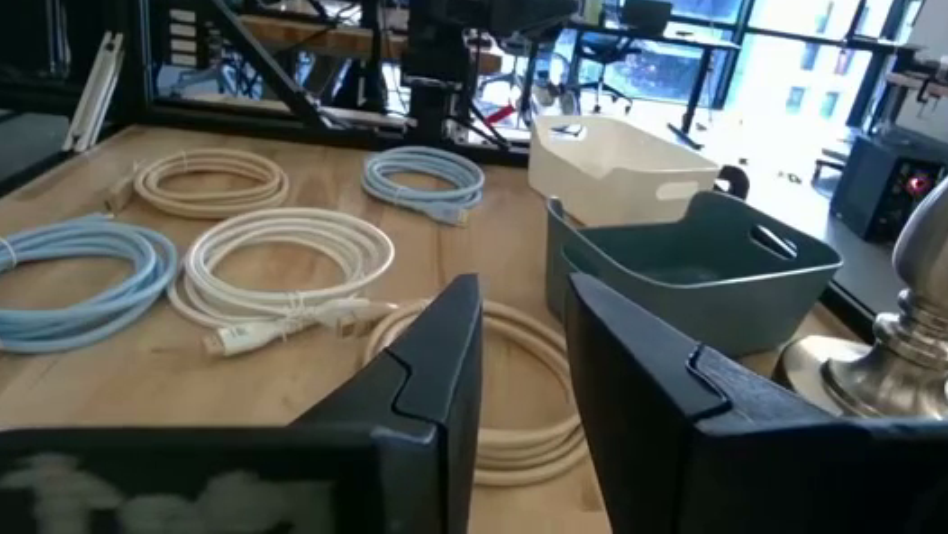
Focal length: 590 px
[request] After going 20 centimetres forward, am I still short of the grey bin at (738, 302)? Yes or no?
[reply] Yes
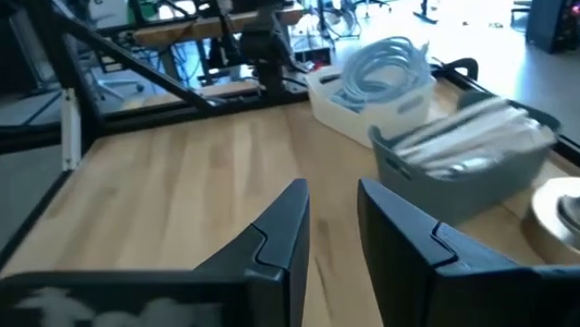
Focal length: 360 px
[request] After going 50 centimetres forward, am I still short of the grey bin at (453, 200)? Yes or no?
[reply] No
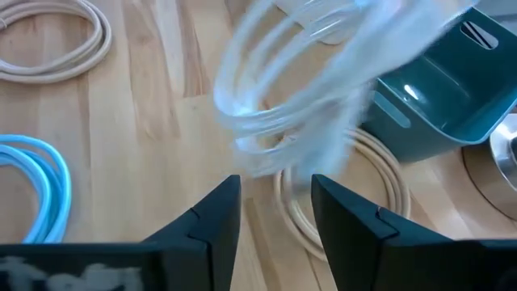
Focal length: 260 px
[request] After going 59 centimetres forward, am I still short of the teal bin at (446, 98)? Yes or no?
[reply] No
